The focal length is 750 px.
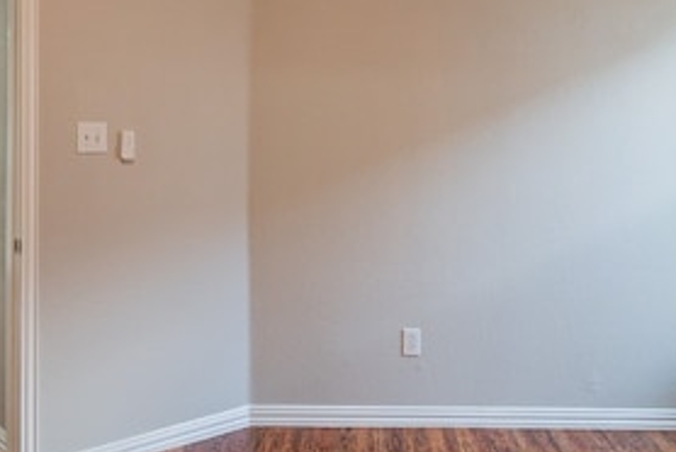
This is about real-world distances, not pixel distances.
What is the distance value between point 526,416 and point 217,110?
1.99 m

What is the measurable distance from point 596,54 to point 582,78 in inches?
5.0

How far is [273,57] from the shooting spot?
338 centimetres

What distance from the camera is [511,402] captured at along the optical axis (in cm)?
354

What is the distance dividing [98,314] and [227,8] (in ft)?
4.73

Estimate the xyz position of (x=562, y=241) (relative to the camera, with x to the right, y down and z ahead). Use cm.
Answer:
(102, 6, 345)

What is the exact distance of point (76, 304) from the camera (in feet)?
9.68

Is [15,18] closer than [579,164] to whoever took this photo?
Yes

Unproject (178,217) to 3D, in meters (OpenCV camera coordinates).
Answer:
(-0.69, -0.05, 3.21)

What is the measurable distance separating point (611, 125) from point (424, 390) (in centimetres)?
148

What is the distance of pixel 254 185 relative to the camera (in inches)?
135

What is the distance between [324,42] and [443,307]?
4.40 feet

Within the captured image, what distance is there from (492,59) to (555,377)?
149 centimetres

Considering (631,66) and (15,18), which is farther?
(631,66)

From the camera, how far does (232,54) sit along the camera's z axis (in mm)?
3322

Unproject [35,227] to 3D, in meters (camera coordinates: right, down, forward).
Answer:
(-1.15, 0.00, 2.81)

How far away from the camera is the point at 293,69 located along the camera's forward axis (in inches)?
133

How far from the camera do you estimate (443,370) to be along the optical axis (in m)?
3.53

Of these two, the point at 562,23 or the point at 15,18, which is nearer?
the point at 15,18

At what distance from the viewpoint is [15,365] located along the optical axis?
111 inches

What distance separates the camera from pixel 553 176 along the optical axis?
11.2 feet
